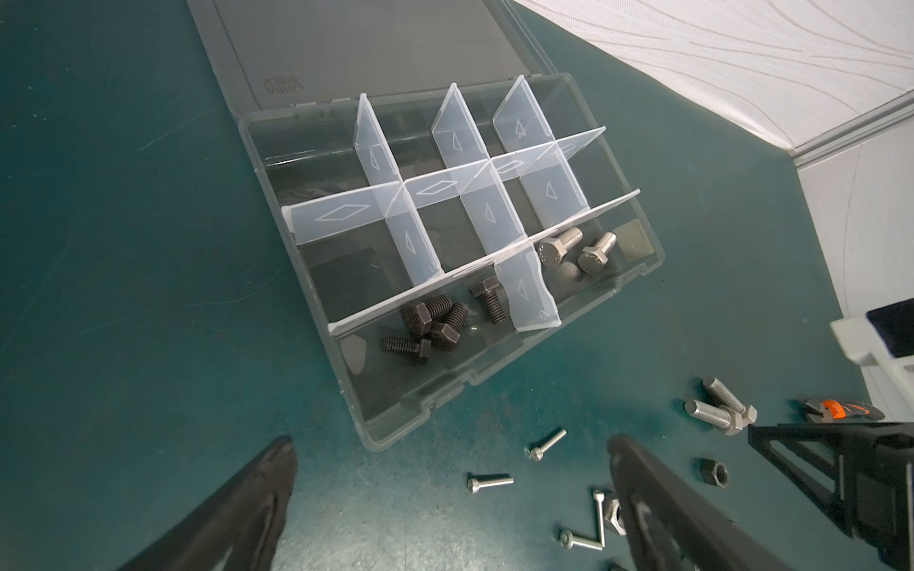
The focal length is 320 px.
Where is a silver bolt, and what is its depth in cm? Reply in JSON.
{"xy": [538, 450], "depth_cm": 24.5}
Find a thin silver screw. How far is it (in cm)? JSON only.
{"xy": [569, 540], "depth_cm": 23.5}
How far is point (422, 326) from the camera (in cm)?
22.1
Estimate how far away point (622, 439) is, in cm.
9.2
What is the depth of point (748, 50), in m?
0.443
